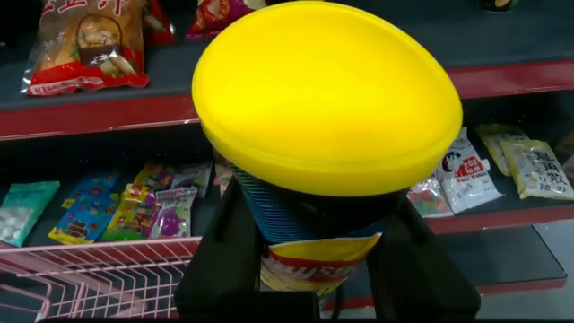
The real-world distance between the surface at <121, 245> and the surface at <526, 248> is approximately 128 cm.
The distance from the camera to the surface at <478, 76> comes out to 39 cm.
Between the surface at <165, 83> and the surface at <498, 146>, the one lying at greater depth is the surface at <498, 146>.
